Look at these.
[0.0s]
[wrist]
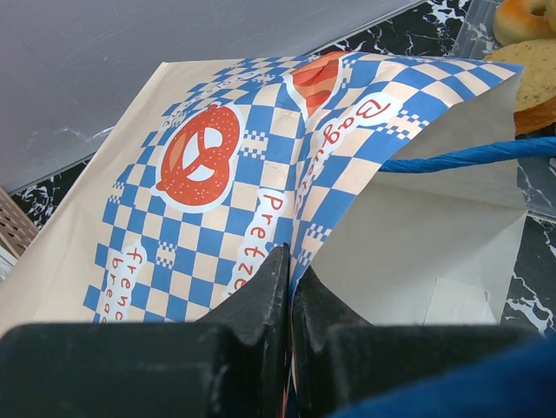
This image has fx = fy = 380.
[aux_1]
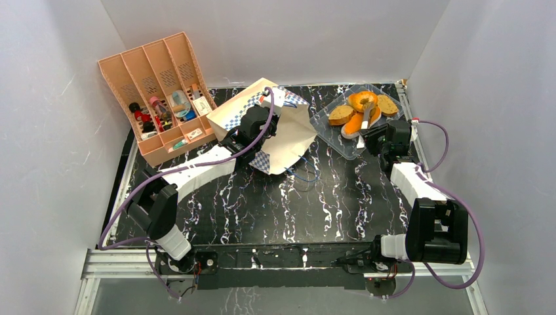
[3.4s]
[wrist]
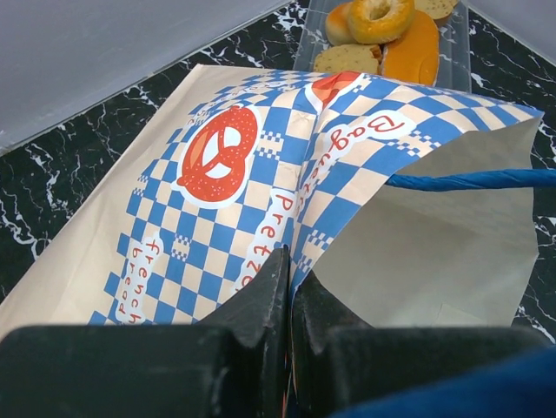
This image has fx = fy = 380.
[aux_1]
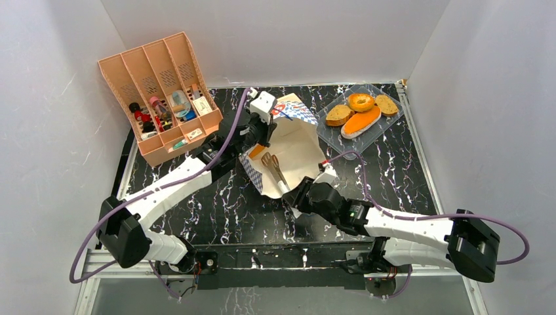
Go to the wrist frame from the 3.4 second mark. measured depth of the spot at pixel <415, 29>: 51 centimeters.
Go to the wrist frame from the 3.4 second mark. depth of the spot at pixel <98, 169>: 48 centimeters.
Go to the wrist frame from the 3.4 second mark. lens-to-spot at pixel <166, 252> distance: 18 centimeters.
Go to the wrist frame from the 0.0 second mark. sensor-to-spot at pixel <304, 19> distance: 48 centimeters.
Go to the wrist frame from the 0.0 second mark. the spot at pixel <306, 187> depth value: 13 centimeters.
